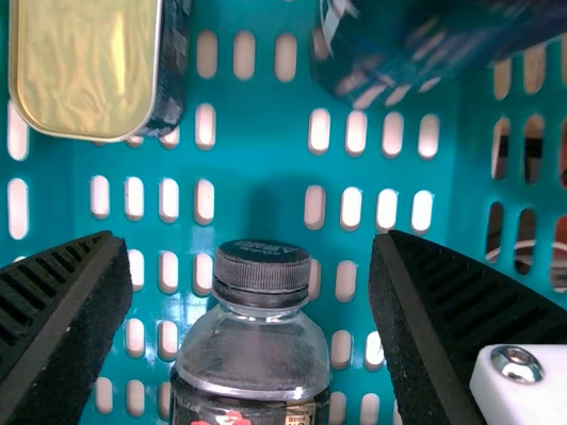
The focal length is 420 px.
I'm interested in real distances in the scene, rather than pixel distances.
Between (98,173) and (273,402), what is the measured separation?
13.8 centimetres

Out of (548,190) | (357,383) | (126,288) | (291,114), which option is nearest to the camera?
(126,288)

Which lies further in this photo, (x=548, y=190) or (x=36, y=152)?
(x=36, y=152)

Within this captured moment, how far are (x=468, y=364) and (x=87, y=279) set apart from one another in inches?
3.24

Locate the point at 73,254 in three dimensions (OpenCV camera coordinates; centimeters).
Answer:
(-5.5, 1.1, 10.7)

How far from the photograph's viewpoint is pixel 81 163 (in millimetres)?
207

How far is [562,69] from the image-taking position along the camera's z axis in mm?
141

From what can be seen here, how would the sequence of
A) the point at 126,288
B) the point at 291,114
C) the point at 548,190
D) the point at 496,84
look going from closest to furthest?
the point at 126,288, the point at 548,190, the point at 496,84, the point at 291,114

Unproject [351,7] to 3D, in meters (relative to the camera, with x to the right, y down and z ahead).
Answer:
(0.017, -0.051, 0.102)

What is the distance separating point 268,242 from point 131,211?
0.249 feet

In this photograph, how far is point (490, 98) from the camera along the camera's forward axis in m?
0.18

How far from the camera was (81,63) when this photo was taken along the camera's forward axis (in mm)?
153

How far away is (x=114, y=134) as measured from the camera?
0.512 ft

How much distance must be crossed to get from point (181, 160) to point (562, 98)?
16.1 cm

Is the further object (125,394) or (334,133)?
(125,394)

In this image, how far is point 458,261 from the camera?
10.4cm

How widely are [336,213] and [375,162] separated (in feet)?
0.11

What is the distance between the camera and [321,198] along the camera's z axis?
21.1 cm

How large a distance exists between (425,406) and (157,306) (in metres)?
0.17

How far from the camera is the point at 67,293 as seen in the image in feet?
0.30

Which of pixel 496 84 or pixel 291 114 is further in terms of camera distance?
pixel 291 114

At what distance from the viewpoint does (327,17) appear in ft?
0.41

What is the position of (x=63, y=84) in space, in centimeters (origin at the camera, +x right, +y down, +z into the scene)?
(-8.3, -4.8, 15.4)
